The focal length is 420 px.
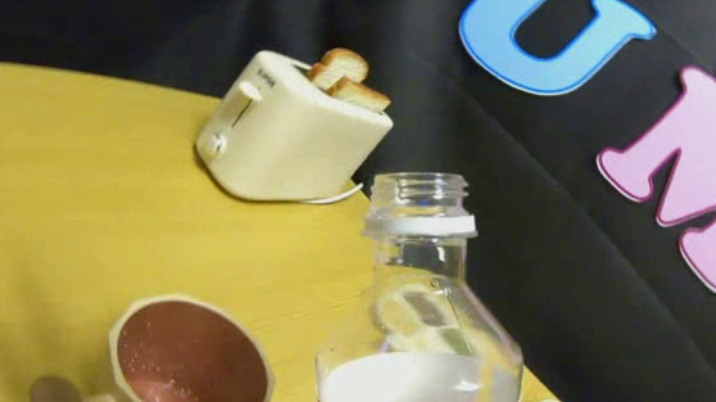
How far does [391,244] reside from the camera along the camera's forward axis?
0.106 metres

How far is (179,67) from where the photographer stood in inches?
39.16

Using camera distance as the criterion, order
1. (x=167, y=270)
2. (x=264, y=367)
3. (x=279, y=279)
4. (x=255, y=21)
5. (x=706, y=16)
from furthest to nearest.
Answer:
(x=255, y=21) → (x=706, y=16) → (x=279, y=279) → (x=167, y=270) → (x=264, y=367)

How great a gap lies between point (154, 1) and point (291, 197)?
2.508 ft

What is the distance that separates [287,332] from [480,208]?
472mm

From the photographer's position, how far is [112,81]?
22.30 inches

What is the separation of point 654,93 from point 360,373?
0.718m

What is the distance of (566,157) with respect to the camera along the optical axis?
24.89 inches

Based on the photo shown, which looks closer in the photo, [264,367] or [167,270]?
[264,367]

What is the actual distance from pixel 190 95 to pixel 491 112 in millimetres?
518

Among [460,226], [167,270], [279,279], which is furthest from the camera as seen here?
[279,279]

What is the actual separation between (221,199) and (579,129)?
557 millimetres

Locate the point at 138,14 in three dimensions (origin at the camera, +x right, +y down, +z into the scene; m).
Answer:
(-0.551, -0.527, 0.823)

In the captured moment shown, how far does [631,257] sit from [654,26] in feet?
1.580

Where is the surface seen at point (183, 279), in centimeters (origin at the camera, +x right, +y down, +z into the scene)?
(-14.3, 6.7, 31.5)

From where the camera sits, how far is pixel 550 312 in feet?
2.086

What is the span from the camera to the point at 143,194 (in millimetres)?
380

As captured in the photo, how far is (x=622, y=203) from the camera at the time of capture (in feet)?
1.914

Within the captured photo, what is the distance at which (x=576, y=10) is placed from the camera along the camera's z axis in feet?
2.030

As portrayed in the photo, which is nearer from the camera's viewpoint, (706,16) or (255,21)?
(706,16)

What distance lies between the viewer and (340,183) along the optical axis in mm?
590

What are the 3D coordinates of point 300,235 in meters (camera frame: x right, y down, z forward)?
(-0.068, 0.045, 0.484)
